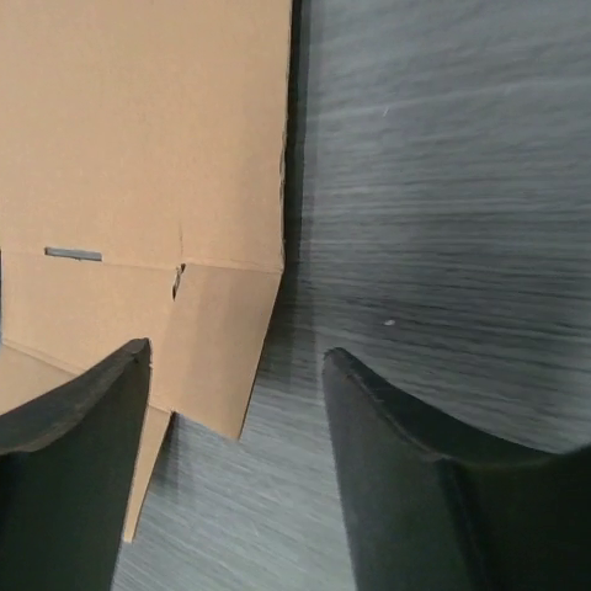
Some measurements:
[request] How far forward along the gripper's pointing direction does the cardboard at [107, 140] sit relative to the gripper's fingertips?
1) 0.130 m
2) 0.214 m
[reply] 1
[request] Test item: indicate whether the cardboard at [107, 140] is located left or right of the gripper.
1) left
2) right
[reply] 1
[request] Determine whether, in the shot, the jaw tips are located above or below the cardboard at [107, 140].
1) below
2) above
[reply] 1
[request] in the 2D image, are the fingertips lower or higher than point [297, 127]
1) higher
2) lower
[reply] 2
